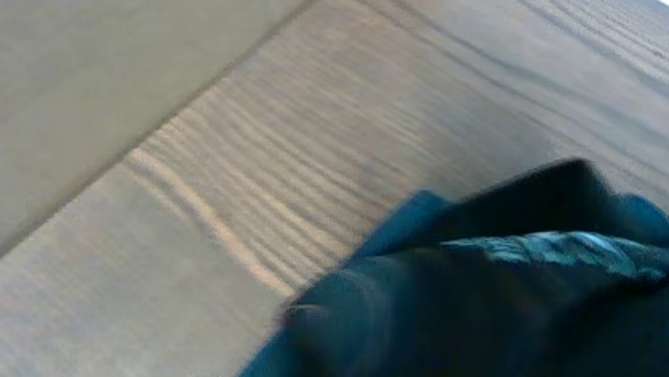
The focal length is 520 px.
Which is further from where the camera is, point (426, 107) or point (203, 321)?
point (426, 107)

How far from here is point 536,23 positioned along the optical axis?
1.271ft

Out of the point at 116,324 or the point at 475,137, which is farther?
the point at 475,137

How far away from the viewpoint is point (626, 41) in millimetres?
379

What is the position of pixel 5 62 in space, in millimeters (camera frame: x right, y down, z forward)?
(-150, -57, 250)

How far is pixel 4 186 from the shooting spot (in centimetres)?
28.3

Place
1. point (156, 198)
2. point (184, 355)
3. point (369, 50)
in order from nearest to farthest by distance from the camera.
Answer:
point (184, 355) → point (156, 198) → point (369, 50)

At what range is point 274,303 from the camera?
0.284 meters

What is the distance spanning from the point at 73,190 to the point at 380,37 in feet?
0.739

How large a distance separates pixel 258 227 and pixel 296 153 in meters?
0.055

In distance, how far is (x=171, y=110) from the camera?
1.132 ft

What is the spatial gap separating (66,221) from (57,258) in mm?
23

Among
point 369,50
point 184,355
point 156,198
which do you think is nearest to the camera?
point 184,355

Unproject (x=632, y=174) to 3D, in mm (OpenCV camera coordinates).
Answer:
(191, -9, 322)

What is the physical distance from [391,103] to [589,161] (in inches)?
5.25

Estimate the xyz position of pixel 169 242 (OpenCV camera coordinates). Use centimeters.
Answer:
(-9.3, 3.1, 30.3)

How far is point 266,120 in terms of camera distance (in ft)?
1.132

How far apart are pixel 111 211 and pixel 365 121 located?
164mm

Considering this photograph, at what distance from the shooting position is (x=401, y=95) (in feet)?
1.160

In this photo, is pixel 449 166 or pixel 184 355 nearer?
pixel 184 355

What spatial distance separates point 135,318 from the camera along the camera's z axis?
28.1 centimetres

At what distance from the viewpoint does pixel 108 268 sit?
296 mm

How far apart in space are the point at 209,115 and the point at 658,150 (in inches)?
11.57
